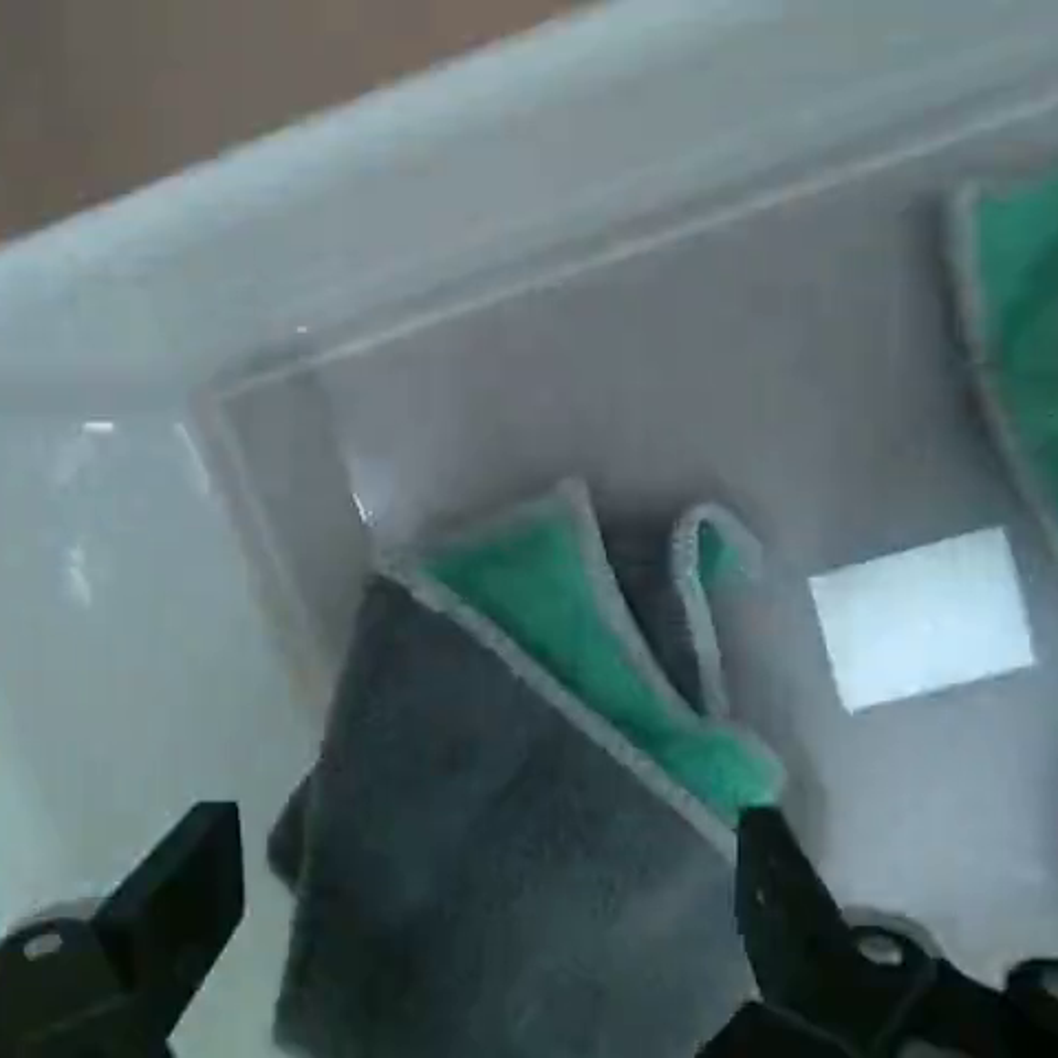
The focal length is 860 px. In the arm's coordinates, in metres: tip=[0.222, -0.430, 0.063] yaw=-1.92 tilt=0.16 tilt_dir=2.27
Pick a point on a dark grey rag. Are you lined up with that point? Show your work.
Dark grey rag: pixel (512, 847)
Spot straight below the gripper: (503, 781)
Offset right in the picture ≈ 0.002 m
Offset up in the picture ≈ -0.012 m
Picture right, in the arm's axes = (cos(yaw), sin(yaw)) = (cos(-1.92), sin(-1.92)) = (-0.342, -0.940)
Picture up, in the arm's axes = (-sin(yaw), cos(yaw)) = (0.940, -0.342)
Move = offset right · picture right + offset up · picture up = 0.002 · (-0.342, -0.940) + (-0.012) · (0.940, -0.342) = (-0.012, 0.002) m
Goal = tip + move = (0.222, -0.430) + (-0.012, 0.002) = (0.210, -0.428) m
Distance to move = √((-0.012)² + 0.002²) = 0.012 m
Lined up (within 0.02 m)? 0.012 < 0.02, so yes
